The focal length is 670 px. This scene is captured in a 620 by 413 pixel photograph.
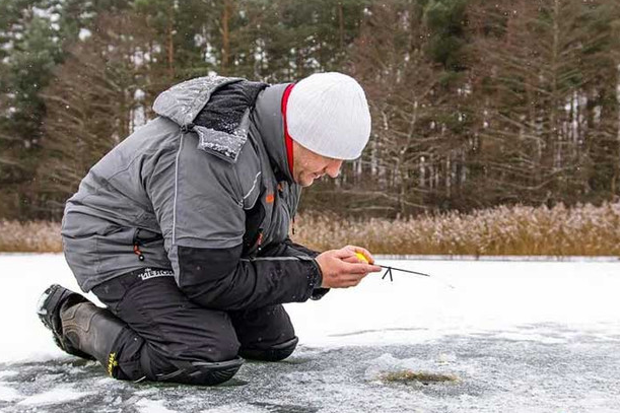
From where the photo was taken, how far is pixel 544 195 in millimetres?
15640

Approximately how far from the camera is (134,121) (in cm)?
1966

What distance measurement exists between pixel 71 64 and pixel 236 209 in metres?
19.7

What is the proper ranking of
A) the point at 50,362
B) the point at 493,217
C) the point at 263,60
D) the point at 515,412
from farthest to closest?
the point at 263,60
the point at 493,217
the point at 50,362
the point at 515,412

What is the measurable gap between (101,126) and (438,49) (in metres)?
9.87

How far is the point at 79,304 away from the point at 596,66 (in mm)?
16939

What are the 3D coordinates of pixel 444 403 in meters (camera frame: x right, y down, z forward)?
(0.36, 0.52, 1.75)

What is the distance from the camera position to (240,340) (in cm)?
242

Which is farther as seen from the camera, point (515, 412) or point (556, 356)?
point (556, 356)

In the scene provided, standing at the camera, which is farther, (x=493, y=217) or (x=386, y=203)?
(x=386, y=203)

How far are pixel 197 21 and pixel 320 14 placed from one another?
393 centimetres

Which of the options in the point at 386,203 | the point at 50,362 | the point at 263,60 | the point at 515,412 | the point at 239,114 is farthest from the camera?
the point at 263,60

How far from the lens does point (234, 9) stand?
61.3 feet

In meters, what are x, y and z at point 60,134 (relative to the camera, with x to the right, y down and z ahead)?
(-7.35, -2.12, 20.23)

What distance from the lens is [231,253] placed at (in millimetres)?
1885

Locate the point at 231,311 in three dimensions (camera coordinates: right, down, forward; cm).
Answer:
(-27, 36, 229)

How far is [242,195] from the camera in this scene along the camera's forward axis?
1922 mm

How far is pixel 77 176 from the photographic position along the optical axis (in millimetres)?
19528

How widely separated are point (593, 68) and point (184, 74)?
10.8m

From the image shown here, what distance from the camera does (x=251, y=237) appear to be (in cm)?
214

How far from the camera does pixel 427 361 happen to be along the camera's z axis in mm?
2298

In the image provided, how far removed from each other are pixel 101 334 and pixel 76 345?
0.25m

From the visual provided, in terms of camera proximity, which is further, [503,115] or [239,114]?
[503,115]
